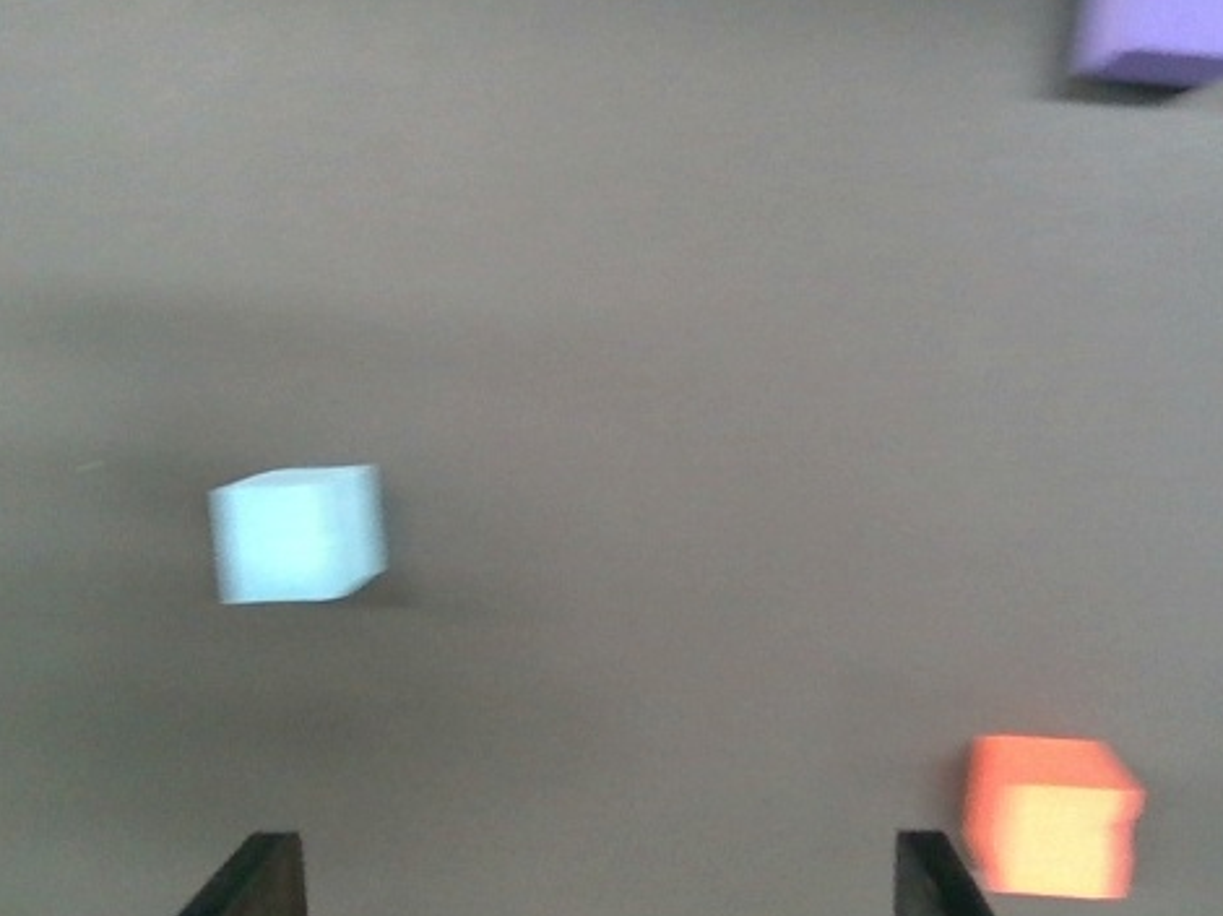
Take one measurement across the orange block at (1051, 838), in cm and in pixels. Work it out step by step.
Physical size ≈ 8.2 cm
Opposite edges: (1048, 893), (1059, 740)
Size in the image = √((1059 - 1048)² + (893 - 740)²) = 153 px
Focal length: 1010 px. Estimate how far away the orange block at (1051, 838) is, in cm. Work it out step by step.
Depth = focal length × physical size / size in the image = 1010 × 8.2 / 153 = 54.1 cm
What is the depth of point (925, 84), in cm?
50.8
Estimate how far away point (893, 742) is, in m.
0.58
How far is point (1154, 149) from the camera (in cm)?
50.7
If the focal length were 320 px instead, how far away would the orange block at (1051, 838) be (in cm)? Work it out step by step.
Depth = focal length × physical size / size in the image = 320 × 8.2 / 153 = 17.2 cm
